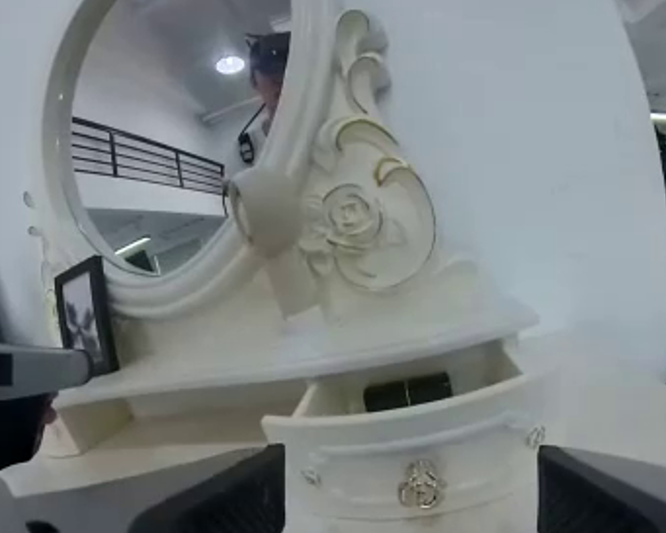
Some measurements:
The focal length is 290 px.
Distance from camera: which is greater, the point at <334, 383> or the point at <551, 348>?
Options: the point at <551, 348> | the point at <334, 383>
the point at <551, 348>
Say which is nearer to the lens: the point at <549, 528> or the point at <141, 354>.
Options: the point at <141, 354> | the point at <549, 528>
the point at <549, 528>
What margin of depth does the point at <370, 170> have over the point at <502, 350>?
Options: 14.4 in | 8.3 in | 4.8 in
4.8 in
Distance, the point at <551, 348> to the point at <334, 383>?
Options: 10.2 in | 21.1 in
10.2 in
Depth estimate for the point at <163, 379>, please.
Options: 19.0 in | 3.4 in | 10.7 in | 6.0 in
10.7 in
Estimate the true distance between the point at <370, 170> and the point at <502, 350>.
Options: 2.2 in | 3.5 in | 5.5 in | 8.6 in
8.6 in
